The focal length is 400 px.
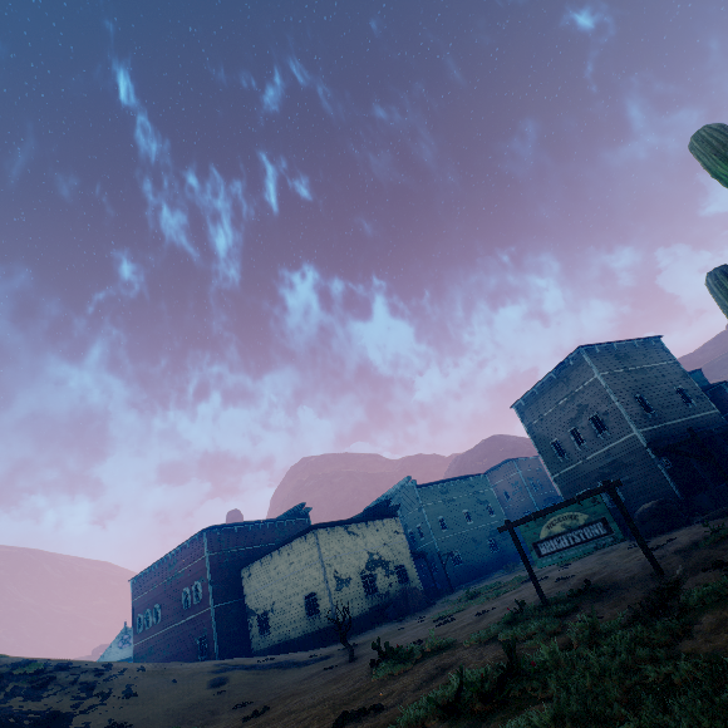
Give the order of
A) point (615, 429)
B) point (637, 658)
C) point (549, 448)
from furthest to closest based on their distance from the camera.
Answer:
point (549, 448)
point (615, 429)
point (637, 658)

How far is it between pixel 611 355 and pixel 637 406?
381 centimetres

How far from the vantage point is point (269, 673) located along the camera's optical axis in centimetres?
1621

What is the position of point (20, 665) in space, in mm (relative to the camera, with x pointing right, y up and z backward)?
(-14722, -13004, -17275)

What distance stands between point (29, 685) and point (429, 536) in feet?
123

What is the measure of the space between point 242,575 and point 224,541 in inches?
145

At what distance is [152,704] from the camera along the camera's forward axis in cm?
1447

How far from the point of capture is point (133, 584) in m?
42.6

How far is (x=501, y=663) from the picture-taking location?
6241 millimetres

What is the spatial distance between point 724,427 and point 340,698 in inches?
986

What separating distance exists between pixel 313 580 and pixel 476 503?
2900 cm

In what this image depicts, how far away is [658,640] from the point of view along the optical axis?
15.4 ft

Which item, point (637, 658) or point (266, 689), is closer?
point (637, 658)

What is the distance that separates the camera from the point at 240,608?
33.7 meters

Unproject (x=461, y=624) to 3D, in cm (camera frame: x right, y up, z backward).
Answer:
(318, -854, -1294)

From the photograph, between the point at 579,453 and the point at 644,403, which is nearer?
the point at 644,403

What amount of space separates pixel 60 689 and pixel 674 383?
36.3 metres

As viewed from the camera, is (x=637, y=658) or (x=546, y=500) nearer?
(x=637, y=658)

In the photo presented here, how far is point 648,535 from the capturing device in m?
18.3

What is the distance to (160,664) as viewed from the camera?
19297 mm

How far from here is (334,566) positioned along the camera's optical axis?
2847 cm

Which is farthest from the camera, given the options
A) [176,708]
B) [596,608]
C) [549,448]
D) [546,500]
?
[546,500]

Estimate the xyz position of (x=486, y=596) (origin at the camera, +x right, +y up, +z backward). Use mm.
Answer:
(5739, -10959, -18555)
